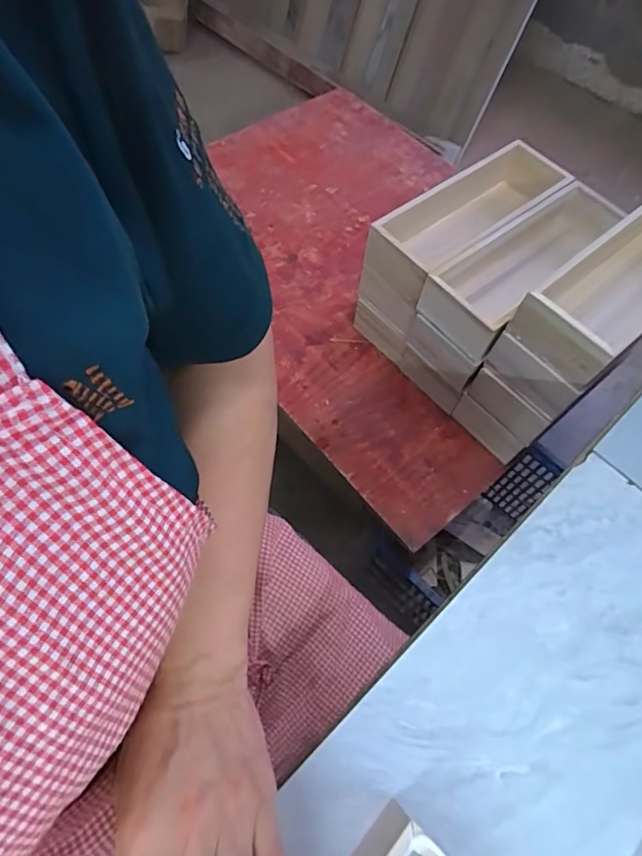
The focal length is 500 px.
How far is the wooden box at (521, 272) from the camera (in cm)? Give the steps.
Endpoints: (442, 333), (588, 187)
True size ≈ 26.0 cm
Size in pixels = sqrt((588 - 442)^2 + (333 - 187)^2) = 206 px
Distance from the camera = focal length * true size / size in pixels = 500 * 26.0 / 206 = 63.1 cm
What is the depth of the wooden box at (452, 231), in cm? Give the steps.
Endpoints: (379, 276), (534, 150)
True size ≈ 26.6 cm
Size in pixels = sqrt((534 - 379)^2 + (276 - 150)^2) = 200 px
Distance from the camera = focal length * true size / size in pixels = 500 * 26.6 / 200 = 66.5 cm
